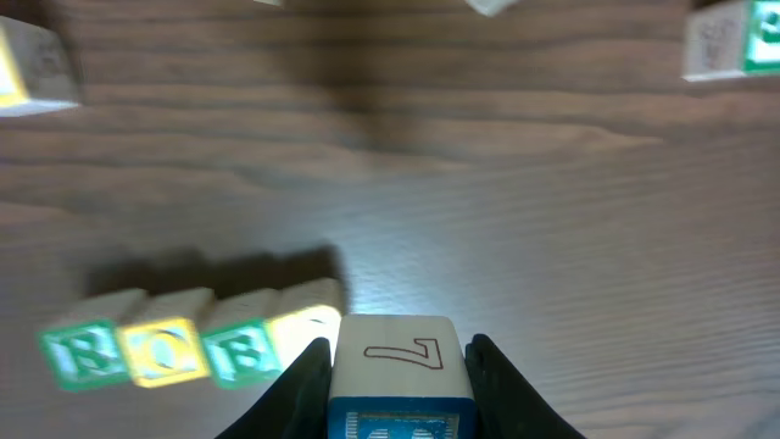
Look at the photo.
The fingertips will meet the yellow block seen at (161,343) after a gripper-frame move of 9.8 centimeters left, 4.9 centimeters down and 5.6 centimeters forward.
